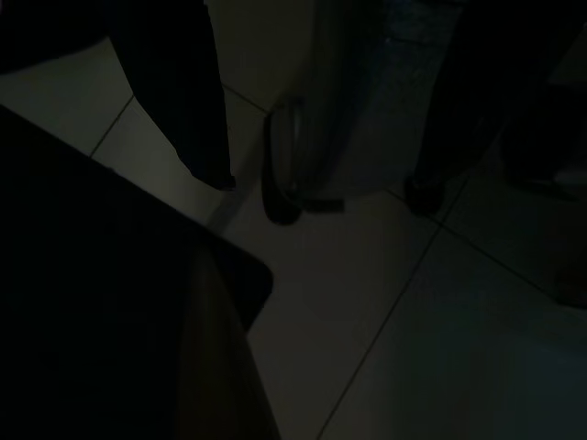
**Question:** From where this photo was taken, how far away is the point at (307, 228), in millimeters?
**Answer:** 633 millimetres.

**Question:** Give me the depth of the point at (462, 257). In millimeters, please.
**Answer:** 657 millimetres.

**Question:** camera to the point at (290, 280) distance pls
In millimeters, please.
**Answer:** 632 millimetres.

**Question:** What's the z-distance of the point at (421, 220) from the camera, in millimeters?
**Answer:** 650 millimetres.

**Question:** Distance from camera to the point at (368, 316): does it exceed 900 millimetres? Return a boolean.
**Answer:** False

